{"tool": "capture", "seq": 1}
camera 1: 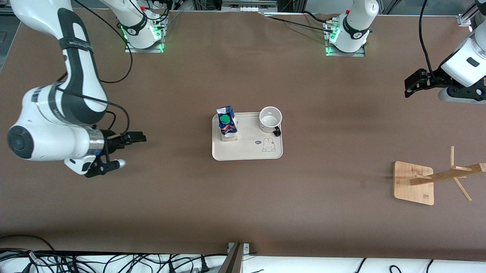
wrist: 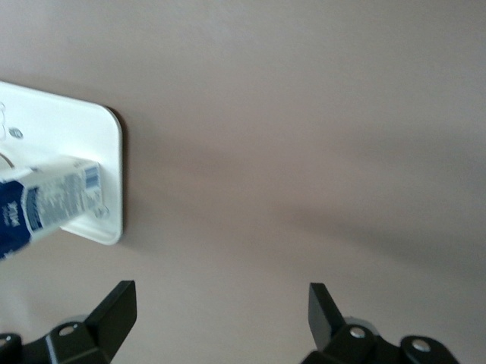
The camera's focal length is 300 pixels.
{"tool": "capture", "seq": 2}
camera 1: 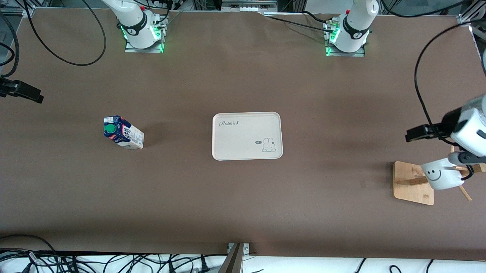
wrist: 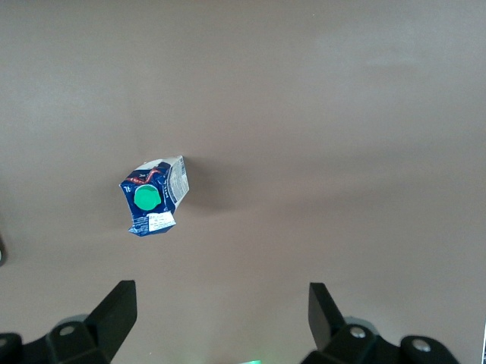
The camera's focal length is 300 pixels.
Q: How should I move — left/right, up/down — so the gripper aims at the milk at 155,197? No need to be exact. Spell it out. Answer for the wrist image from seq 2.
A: Left by ten centimetres and up by one centimetre
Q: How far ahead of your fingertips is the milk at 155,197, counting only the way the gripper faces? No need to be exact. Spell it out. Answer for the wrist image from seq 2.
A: Twenty-three centimetres
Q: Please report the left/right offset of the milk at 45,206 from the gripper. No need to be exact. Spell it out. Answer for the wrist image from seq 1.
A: Left by twenty-four centimetres
